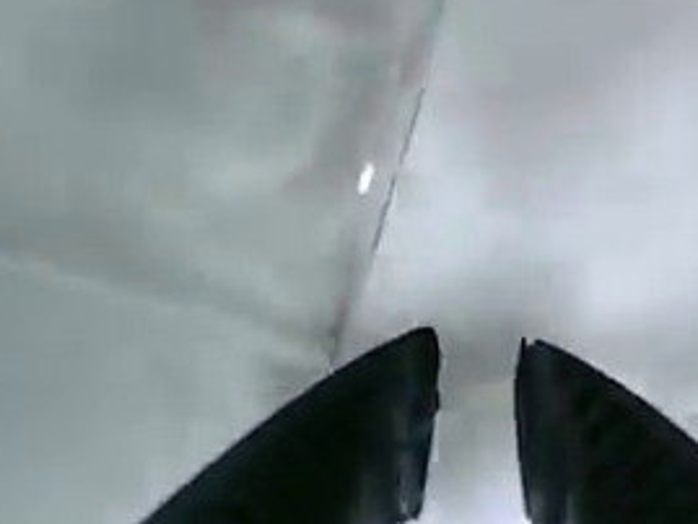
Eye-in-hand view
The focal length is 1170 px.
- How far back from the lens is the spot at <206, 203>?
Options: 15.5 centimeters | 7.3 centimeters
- 15.5 centimeters
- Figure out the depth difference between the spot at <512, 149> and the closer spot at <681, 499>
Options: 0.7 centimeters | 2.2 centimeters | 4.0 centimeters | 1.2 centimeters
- 4.0 centimeters
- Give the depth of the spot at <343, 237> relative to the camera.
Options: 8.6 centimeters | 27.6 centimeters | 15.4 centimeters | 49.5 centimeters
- 15.4 centimeters
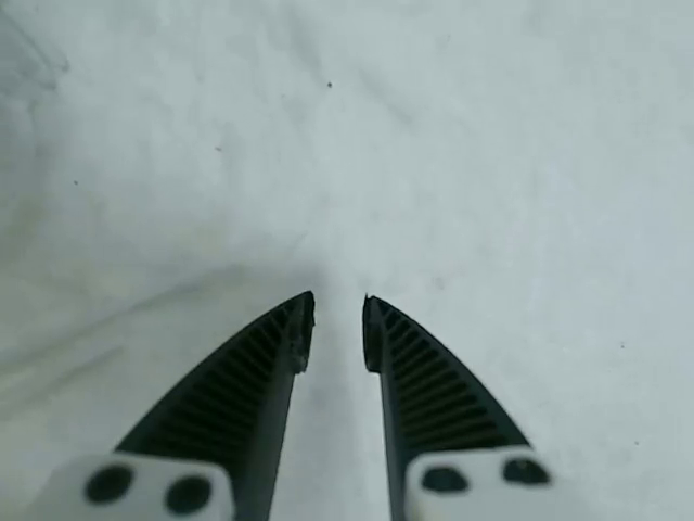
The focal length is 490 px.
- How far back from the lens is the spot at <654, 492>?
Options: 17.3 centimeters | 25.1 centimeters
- 17.3 centimeters
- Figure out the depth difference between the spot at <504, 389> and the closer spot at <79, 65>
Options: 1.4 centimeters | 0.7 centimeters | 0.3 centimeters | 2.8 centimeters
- 2.8 centimeters
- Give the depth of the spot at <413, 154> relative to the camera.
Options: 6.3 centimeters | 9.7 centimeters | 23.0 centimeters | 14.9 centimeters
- 14.9 centimeters
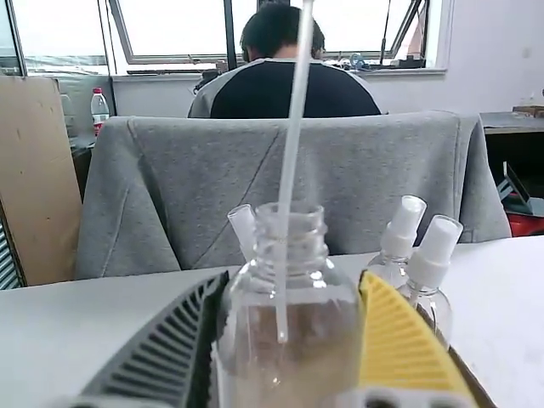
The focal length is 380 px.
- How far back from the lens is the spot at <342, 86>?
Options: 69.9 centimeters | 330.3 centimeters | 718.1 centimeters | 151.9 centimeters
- 69.9 centimeters
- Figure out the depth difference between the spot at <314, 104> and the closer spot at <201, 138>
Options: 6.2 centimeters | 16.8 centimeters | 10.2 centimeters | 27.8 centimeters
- 27.8 centimeters
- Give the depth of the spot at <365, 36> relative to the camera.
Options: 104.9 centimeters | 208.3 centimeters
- 208.3 centimeters
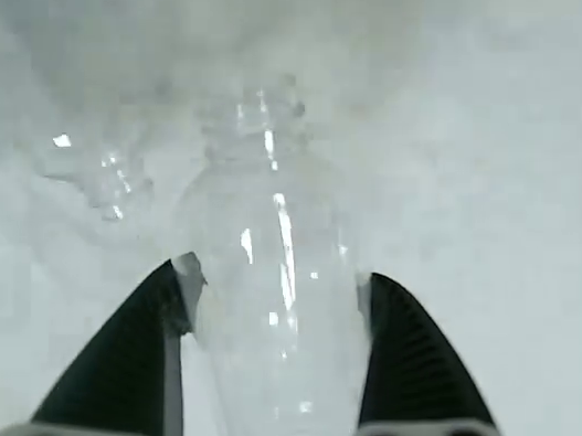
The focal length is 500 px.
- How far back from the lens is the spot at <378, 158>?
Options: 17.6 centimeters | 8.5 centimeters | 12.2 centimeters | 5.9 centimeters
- 17.6 centimeters
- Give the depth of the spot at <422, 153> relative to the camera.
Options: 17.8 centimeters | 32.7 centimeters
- 17.8 centimeters
